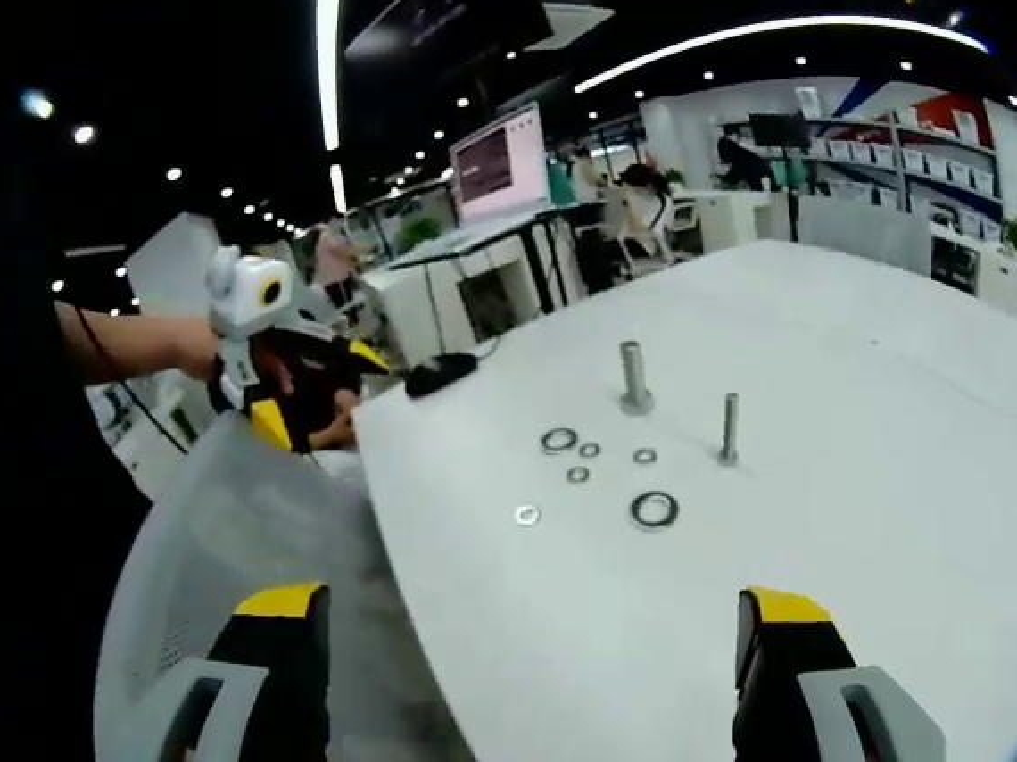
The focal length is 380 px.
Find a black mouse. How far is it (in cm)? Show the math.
Position in the image: (441, 368)
Opposite edges: (405, 389), (473, 355)
Size in pixels = sqrt((473 - 405)^2 + (389 - 355)^2) = 76 px
Actual size ≈ 10.6 cm
Distance = focal length * actual size / size in pixels = 380 * 10.6 / 76 = 53.0 cm
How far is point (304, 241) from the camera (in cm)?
362.5
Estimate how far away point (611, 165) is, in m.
3.718
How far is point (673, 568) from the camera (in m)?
0.205
